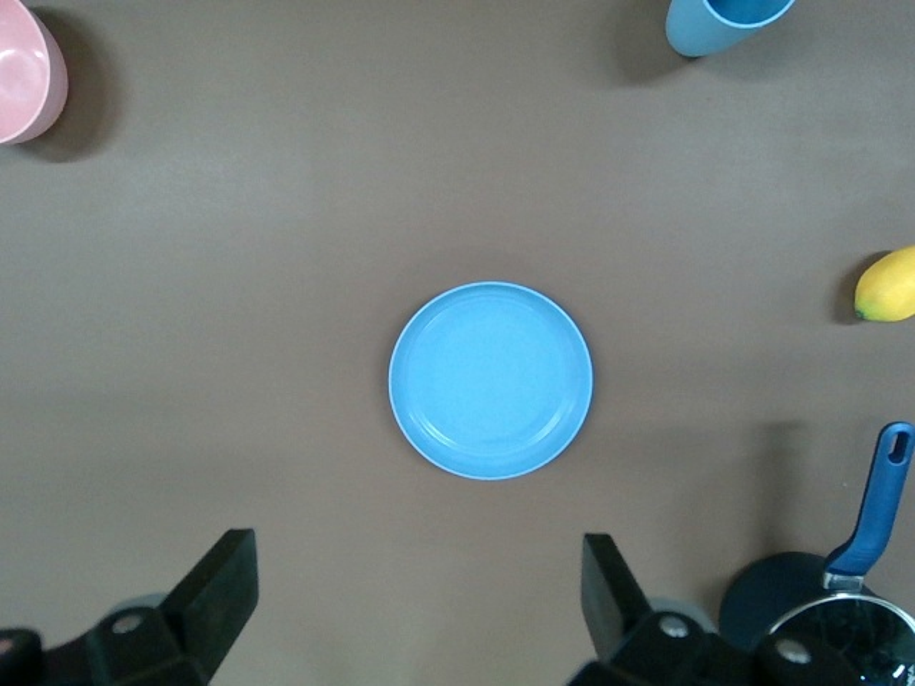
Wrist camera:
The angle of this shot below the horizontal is 80°.
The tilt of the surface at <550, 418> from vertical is 74°.
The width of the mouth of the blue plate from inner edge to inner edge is 185 millimetres.
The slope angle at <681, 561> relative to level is 0°.
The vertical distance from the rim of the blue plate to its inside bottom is 13 millimetres.
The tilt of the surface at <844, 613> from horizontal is 12°.
